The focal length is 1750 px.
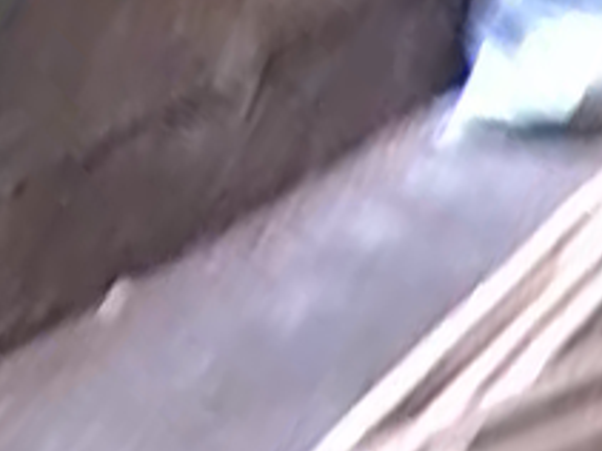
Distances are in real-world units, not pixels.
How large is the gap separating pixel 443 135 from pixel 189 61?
1.403ft

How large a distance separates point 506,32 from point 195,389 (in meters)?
0.673

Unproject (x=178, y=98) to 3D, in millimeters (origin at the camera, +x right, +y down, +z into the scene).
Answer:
(-107, -111, 1529)

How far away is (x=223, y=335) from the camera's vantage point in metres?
1.489

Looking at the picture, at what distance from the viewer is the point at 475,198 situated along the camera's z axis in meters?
1.802

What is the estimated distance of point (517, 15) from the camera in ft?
6.238

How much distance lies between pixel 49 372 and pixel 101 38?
27.5 centimetres

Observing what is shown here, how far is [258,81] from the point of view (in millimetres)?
1648

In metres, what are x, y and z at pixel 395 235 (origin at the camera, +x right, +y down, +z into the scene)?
(0.089, 0.009, 1.698)

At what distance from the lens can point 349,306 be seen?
1.567 m

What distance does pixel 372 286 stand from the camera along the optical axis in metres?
1.610

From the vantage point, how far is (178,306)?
151.7 centimetres

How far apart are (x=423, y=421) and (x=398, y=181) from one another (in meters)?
0.483

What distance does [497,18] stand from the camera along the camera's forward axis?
190.8 centimetres

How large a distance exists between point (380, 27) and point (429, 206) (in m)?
0.200

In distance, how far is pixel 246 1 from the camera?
161.2 cm

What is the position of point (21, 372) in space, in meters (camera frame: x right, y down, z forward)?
(-0.223, 0.118, 1.390)
